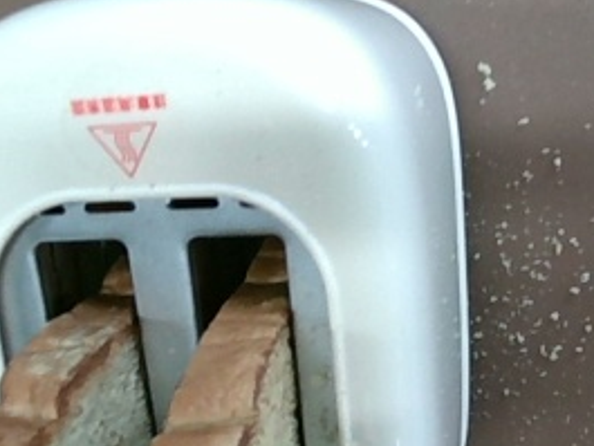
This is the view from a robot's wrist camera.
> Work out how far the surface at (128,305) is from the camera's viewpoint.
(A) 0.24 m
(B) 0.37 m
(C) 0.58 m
A
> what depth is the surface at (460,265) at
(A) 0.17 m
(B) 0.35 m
B
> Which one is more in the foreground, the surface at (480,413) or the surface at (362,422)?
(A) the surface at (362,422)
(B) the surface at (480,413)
A
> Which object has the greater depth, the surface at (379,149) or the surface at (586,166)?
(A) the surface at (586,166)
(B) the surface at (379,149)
A
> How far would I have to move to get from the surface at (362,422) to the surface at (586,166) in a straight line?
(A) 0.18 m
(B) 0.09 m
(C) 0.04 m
A
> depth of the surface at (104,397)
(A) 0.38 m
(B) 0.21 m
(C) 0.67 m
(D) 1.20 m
B
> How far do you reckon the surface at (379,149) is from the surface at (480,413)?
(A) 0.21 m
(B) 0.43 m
A
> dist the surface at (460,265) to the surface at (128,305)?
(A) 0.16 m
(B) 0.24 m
A
